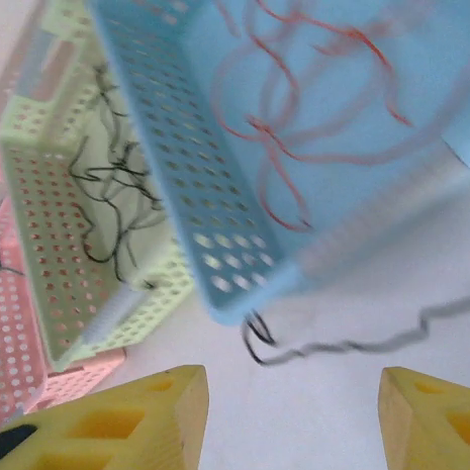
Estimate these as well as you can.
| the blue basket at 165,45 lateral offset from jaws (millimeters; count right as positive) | -112 |
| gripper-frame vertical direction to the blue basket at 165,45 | up |
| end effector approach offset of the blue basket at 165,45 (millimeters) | 314 |
